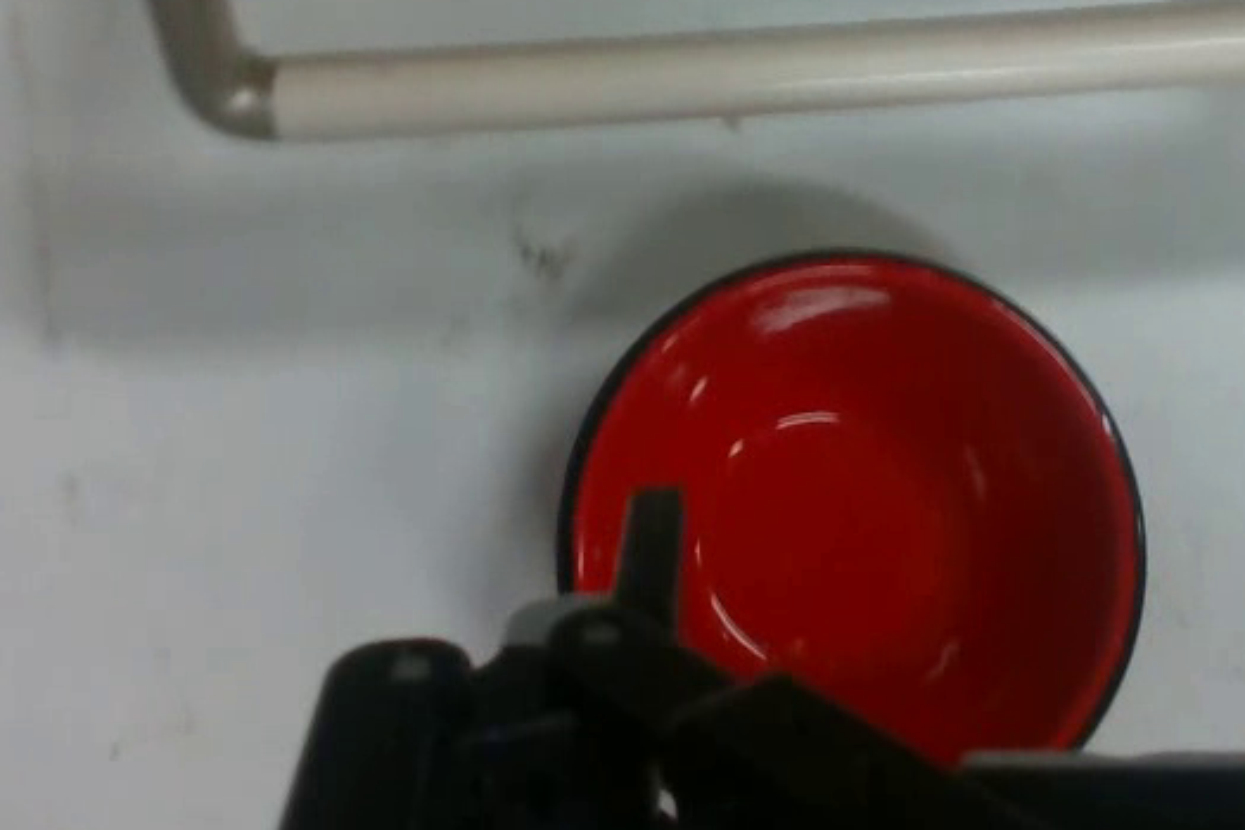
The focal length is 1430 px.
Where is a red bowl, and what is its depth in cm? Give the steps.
Pixel: (899, 463)
Opposite edges: (615, 375), (1141, 599)
Size in the image = sqrt((1141 - 615)^2 + (599 - 375)^2) = 572 px
Actual size ≈ 16.0 cm
Distance = focal length * actual size / size in the image = 1430 * 16.0 / 572 = 40.0 cm
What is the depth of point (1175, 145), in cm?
48.0
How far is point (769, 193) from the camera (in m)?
0.467
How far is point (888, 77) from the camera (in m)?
0.371
